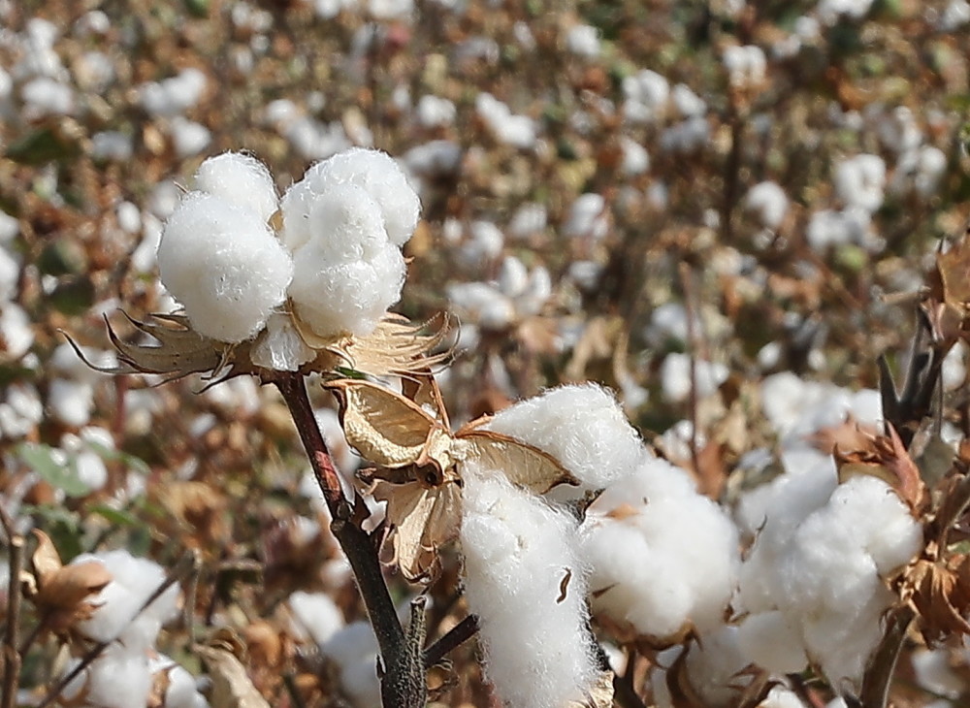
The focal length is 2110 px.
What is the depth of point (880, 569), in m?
0.711
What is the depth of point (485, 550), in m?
0.627
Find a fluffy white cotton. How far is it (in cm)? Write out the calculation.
Location: (824, 571)
Endpoints: (787, 670), (856, 476)
Apparent span = sqrt((856 - 787)^2 + (670 - 476)^2) = 206 px
Real span ≈ 7.0 cm
Distance = focal length * real span / apparent span = 2110 * 7.0 / 206 = 71.7 cm
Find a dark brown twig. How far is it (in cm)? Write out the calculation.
Location: (353, 551)
Endpoints: (289, 376), (411, 705)
Apparent span = sqrt((411 - 289)^2 + (705 - 376)^2) = 351 px
Real span ≈ 10.4 cm
Distance = focal length * real span / apparent span = 2110 * 10.4 / 351 = 62.5 cm
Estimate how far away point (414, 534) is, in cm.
63.1
